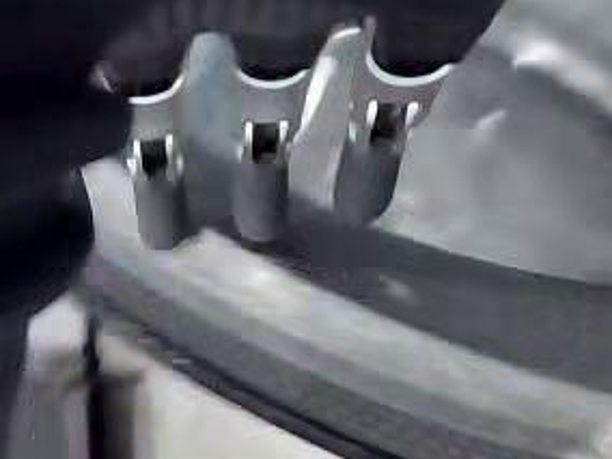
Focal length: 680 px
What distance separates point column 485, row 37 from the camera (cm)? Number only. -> 32.0
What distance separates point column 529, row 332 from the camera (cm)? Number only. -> 27.1
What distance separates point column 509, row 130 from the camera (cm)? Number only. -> 31.2
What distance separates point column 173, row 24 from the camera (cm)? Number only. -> 8.6
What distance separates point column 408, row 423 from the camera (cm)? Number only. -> 24.3
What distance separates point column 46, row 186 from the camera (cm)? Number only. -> 7.2
